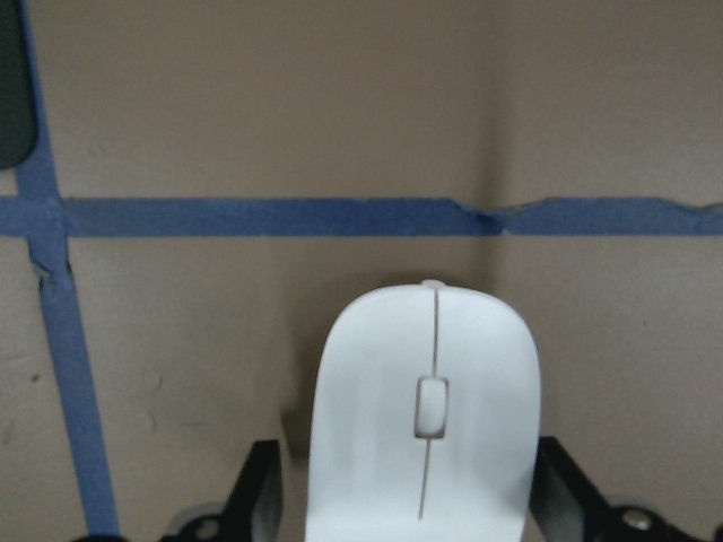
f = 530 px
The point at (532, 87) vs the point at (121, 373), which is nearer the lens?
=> point at (532, 87)
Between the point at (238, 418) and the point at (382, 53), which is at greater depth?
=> point at (238, 418)
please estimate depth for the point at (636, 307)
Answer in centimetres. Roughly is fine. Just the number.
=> 14
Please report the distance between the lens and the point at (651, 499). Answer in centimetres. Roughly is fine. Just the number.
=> 16
